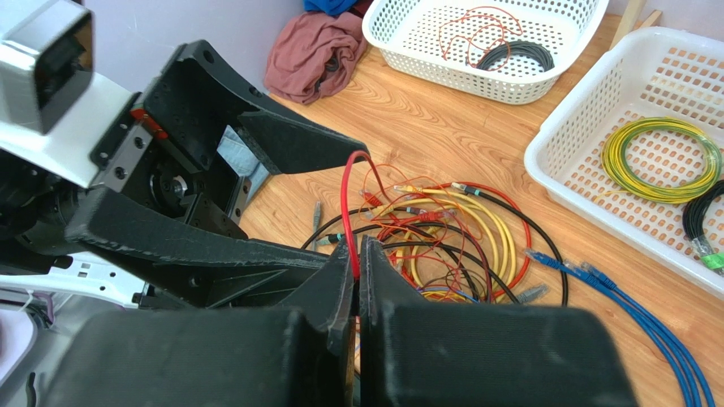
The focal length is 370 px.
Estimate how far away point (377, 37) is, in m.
0.667
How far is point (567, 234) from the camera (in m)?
0.483
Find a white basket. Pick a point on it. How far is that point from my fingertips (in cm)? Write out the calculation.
Where the fingertips would meet: pixel (355, 244), depth ≈ 14.9 cm
White basket: pixel (403, 21), depth ≈ 71.4 cm
Forward = object depth − fingertip depth = 71.4 − 14.9 = 56.5 cm
Right of the fingertips ≈ 9.2 cm
Down from the fingertips ≈ -37.2 cm
Straight-line distance = √(forward² + right² + down²) = √(56.5² + 9.2² + (-37.2)²) = 68.3 cm
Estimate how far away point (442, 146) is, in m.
0.592
